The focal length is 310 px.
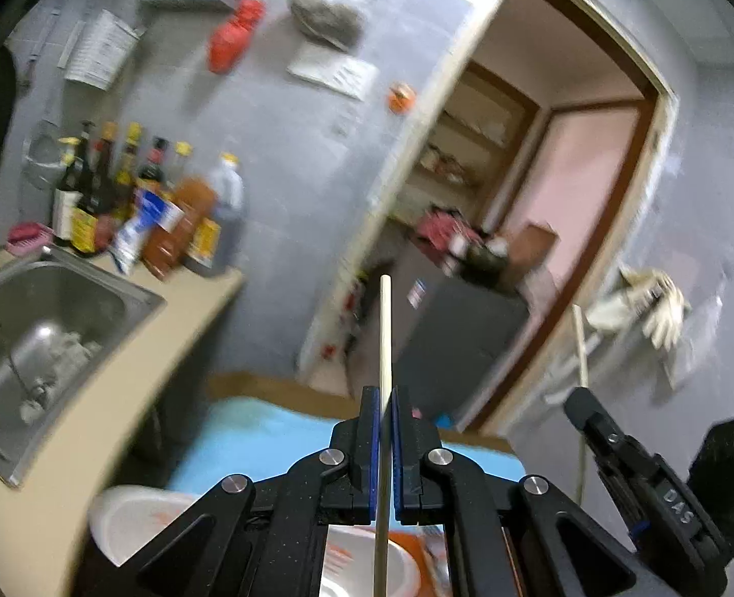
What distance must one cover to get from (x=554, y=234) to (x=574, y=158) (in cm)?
47.8

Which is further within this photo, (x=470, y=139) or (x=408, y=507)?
(x=470, y=139)

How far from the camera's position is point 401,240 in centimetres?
199.4

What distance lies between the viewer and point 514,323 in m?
1.264

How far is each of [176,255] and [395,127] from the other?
528 mm

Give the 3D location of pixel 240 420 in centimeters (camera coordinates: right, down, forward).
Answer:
(-15.1, 14.1, 32.7)

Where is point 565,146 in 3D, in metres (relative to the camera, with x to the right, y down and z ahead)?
(1.095, -0.872, 1.339)

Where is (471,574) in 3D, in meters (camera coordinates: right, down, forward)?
(0.019, 0.051, 0.039)

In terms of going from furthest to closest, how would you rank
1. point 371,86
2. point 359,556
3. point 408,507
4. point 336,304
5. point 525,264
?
point 525,264
point 336,304
point 371,86
point 359,556
point 408,507

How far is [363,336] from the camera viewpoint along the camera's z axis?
1.713 meters

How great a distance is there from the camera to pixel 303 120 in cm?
58.3

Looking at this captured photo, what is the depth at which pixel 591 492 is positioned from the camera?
60.2 centimetres

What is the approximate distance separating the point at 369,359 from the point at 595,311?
1.054 metres

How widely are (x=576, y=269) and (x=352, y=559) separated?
1.053m

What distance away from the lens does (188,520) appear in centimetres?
5.1

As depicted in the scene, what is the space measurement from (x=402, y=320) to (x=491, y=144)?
1395mm

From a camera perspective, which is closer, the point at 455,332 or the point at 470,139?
the point at 455,332

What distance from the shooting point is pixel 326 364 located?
179.2cm

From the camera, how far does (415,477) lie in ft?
0.245

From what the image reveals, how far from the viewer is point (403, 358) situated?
1259mm

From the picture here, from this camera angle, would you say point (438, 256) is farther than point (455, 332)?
Yes

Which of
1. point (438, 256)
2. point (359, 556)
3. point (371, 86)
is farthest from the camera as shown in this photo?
point (438, 256)

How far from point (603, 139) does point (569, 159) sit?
25.0 centimetres
